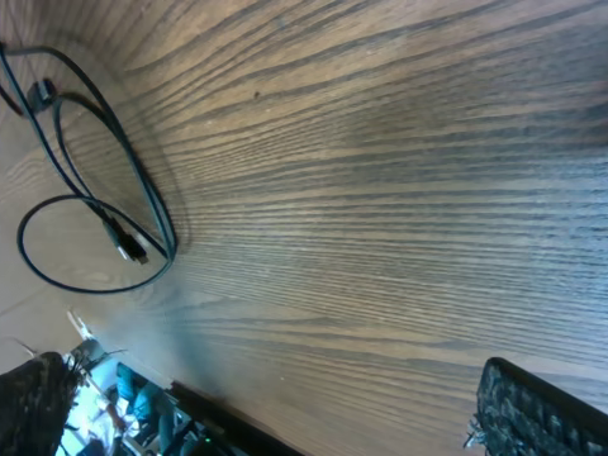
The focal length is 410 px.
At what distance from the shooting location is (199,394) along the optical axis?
537mm

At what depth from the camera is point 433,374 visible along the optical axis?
0.20m

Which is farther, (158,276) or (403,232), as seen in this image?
(158,276)

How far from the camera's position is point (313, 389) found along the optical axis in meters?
0.30

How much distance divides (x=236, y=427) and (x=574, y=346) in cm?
42.2

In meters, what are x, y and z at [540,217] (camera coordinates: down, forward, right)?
(-0.003, 0.124, 0.069)

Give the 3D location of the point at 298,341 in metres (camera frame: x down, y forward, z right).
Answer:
(0.074, 0.269, -0.004)

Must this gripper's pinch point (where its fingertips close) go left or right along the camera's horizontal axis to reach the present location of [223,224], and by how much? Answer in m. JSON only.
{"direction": "left", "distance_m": 0.043}

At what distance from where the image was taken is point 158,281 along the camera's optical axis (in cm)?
38.2

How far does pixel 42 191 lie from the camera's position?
0.47m

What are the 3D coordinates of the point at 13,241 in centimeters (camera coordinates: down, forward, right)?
(2.7, 80.5, -59.7)

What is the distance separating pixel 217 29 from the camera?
0.16 metres

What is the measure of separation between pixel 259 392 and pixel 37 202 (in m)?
0.38

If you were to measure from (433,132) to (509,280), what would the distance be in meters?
0.06

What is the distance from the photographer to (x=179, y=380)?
0.57 meters

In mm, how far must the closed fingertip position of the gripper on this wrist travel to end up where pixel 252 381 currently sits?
301

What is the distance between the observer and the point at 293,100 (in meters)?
0.15

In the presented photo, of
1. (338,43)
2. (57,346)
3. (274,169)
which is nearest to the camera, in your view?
(338,43)

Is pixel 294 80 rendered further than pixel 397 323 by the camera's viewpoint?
No

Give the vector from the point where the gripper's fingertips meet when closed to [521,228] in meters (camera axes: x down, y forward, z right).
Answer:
(-0.034, 0.035, 0.072)

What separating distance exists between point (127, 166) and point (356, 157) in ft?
0.63

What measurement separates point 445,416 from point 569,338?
0.09m

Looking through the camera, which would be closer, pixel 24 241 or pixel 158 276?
pixel 158 276

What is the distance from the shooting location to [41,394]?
0.08 metres

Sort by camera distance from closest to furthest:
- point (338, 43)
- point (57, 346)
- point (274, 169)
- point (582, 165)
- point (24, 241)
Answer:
point (582, 165)
point (338, 43)
point (274, 169)
point (24, 241)
point (57, 346)

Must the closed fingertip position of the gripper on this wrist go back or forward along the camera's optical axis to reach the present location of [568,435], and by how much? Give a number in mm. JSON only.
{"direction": "back", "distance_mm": 25}

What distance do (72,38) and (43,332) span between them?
2.773ft
